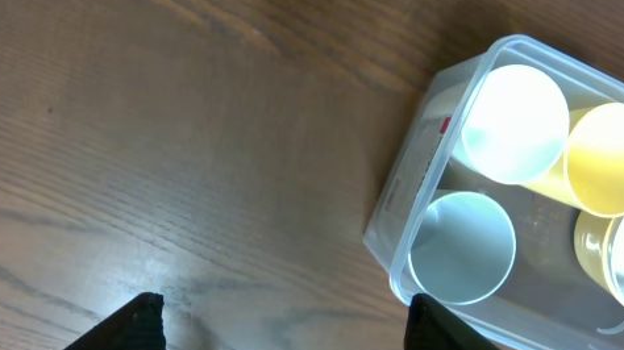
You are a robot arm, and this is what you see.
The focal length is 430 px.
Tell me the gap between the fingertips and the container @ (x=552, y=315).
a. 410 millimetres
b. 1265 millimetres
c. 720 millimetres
a. 410 millimetres
